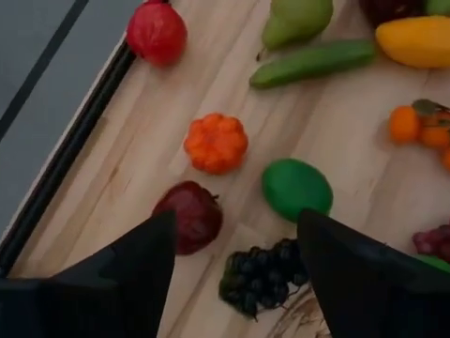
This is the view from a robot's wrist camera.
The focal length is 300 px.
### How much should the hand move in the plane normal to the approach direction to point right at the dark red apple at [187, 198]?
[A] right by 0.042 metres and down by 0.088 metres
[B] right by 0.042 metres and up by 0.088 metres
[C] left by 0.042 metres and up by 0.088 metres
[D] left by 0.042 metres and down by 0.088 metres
D

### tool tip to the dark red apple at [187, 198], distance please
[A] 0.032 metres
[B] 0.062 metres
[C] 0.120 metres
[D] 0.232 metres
D

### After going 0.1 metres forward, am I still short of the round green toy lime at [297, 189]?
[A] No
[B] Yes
B

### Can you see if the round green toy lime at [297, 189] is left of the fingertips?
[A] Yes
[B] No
B

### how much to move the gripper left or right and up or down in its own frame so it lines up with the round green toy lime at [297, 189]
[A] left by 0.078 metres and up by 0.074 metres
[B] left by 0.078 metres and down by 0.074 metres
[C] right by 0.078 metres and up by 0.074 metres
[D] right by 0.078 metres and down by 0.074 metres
D

